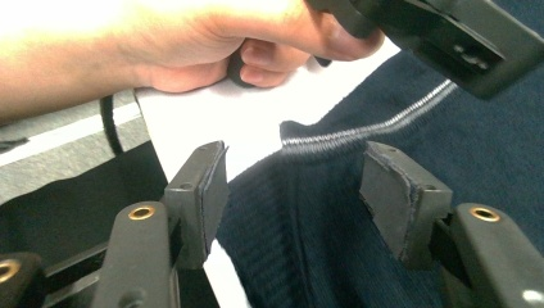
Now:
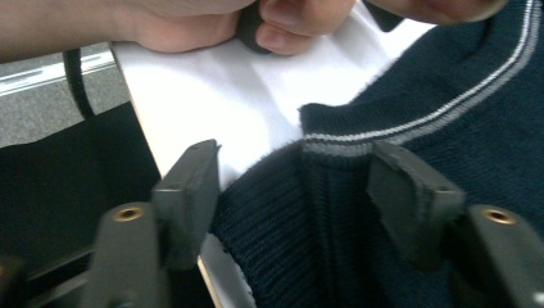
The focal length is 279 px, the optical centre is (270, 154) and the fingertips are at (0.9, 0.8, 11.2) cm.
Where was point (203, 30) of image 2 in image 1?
[200, 74]
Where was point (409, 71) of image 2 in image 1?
[369, 92]
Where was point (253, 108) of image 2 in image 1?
[243, 127]
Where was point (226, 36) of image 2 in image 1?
[220, 77]
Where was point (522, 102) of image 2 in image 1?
[462, 109]
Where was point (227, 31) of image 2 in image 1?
[220, 73]
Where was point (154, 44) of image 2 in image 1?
[165, 87]
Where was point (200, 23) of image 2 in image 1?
[198, 69]
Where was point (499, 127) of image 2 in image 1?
[443, 130]
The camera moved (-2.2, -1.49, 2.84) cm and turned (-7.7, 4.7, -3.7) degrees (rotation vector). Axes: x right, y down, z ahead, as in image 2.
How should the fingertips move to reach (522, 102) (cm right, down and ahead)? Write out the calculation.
Same point in image 1: (462, 109)
Lens distortion: small
With the camera's turn undone = (462, 109) rotated by (7.7, -4.7, 3.7) degrees = (438, 85)
Disparity in x = 438 - 522 = -84 px
Pixels from centre = 438 - 270 = 168 px
Depth = (focal length · move right - pixels from centre · move ahead) / disparity = (279 · (-2.2) - 168 · 2.84) / (-84) = (-613.8 - 477.12) / (-84) = -1090.92 / (-84) = 13.0 cm
Right of the camera ≈ 11.9 cm
Down from the camera ≈ -2.5 cm
From the fingertips = (right, down, depth) - fingertips = (11.9, -2.5, 13.0) - (0.9, 0.8, 11.2) = (11.0, -3.3, 1.8) cm
Between the fingers? no
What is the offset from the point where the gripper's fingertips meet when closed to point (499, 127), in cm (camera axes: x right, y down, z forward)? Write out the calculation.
Same point in image 1: (443, 130)
Lens distortion: small
With the camera's turn undone = (443, 130) rotated by (7.7, -4.7, 3.7) degrees = (418, 104)
Disparity in x = 418 - 499 = -81 px
Pixels from centre = 418 - 270 = 148 px
Depth = (focal length · move right - pixels from centre · move ahead) / disparity = (279 · (-2.2) - 148 · 2.84) / (-81) = (-613.8 - 420.32) / (-81) = -1034.12 / (-81) = 12.8 cm
Right of the camera = (x - centre x) · depth / focal length = (499 - 270) · 12.8 / 279 = 10.5 cm
Down from the camera = (y - centre y) · depth / focal length = (127 - 154) · 12.8 / 279 = -1.2 cm
From the fingertips = (right, down, depth) - fingertips = (10.5, -1.2, 12.8) - (0.9, 0.8, 11.2) = (9.6, -2.0, 1.6) cm
Between the fingers? no
